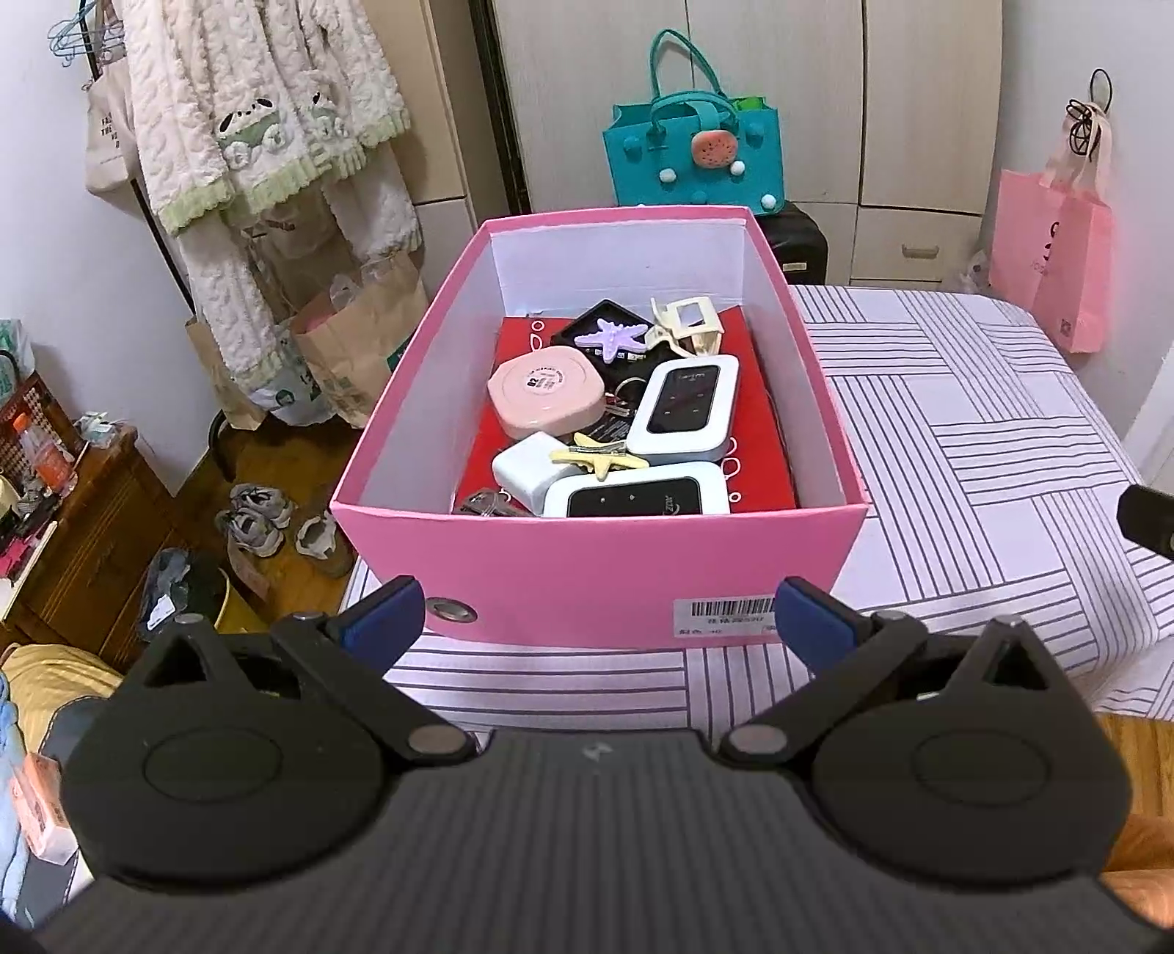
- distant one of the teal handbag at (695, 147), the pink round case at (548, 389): the teal handbag
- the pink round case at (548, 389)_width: 7.2 centimeters
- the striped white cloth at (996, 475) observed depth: 30.8 centimeters
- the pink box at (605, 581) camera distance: 21.2 centimeters
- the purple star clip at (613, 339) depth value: 38.0 centimeters
